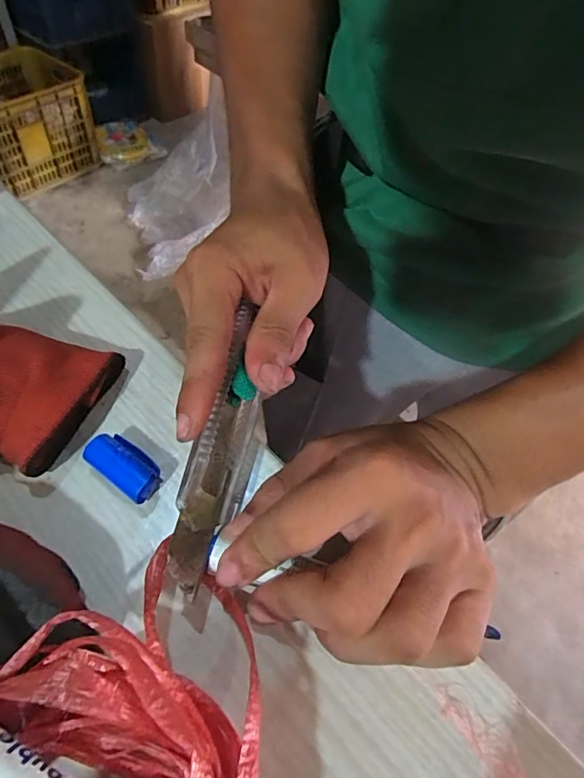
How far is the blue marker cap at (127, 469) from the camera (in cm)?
22.5
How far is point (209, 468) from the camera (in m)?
0.214
